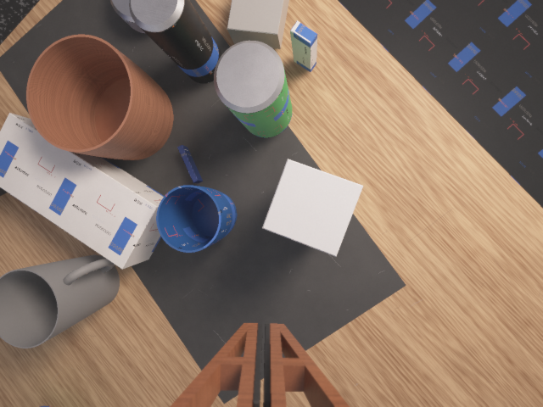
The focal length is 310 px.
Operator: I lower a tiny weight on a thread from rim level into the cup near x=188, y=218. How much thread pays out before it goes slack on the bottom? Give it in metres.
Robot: 0.083m
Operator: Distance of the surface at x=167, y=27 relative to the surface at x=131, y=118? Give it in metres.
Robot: 0.097m
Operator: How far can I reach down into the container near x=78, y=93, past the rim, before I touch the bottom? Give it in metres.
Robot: 0.097m
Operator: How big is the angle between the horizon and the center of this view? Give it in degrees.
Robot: 83 deg
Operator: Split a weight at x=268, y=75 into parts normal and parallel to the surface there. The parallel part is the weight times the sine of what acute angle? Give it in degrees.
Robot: 0 deg
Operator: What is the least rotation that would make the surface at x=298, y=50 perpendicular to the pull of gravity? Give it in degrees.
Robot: 90 deg
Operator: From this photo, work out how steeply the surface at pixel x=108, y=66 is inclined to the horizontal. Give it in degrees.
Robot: 87 deg
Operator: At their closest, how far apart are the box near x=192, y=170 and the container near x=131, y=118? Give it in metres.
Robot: 0.024m
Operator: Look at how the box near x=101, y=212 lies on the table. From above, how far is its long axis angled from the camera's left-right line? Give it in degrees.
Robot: 31 deg
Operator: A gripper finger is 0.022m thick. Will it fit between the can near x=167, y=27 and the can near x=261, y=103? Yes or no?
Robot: yes
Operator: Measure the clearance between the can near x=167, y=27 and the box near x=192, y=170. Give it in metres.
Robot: 0.085m
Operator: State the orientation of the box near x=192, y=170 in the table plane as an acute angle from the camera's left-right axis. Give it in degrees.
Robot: 65 deg
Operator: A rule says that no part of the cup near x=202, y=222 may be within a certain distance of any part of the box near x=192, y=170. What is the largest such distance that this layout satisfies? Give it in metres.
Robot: 0.013m
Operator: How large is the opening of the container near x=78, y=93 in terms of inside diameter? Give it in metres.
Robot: 0.117m
